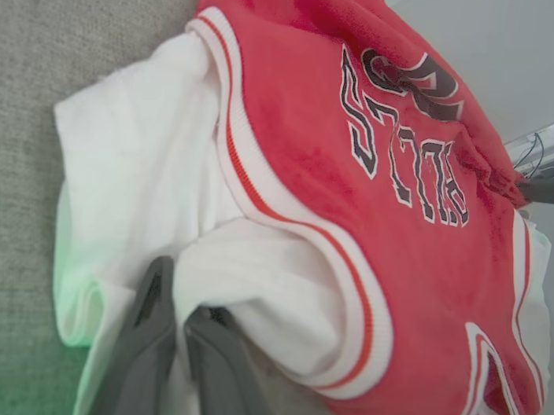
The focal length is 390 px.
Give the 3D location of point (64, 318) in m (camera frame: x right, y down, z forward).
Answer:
(-0.048, 0.026, 0.081)

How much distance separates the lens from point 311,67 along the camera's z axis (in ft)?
0.562

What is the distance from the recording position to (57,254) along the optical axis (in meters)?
0.085

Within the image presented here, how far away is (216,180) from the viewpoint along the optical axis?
0.411 ft

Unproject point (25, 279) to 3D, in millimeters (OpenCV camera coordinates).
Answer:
(-58, 17, 80)

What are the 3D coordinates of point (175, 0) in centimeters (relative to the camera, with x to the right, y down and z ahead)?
(-4.0, -8.5, 15.1)

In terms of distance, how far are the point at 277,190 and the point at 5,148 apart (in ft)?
0.268

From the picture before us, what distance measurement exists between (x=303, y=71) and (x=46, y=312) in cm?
13.4

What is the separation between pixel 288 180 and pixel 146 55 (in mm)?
66

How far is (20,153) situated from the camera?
0.284 ft

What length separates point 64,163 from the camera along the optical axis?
3.70 inches

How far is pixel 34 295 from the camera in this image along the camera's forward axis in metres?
0.081

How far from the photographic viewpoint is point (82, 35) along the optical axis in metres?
0.112

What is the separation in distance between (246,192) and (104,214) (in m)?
0.051

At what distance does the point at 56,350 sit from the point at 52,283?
0.052 ft

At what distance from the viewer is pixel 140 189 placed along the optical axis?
10.3 cm

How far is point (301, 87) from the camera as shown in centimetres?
16.4
